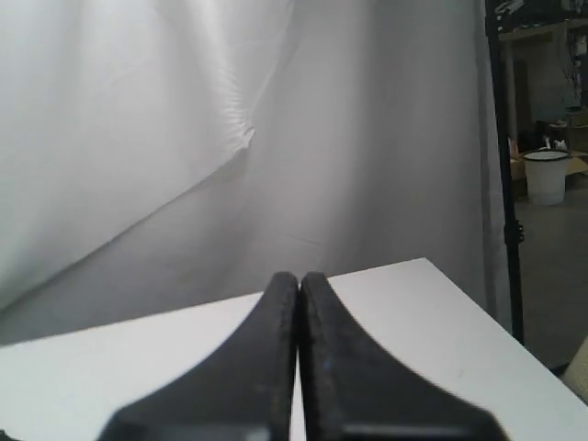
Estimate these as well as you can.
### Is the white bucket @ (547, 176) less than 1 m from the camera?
No.

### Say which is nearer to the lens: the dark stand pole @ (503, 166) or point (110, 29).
Point (110, 29).

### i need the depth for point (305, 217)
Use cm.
89.9 cm.

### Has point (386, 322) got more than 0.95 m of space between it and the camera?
No.

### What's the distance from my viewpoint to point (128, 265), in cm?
88.0 cm.

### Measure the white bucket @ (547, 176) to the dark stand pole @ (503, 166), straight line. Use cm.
185.9 cm.

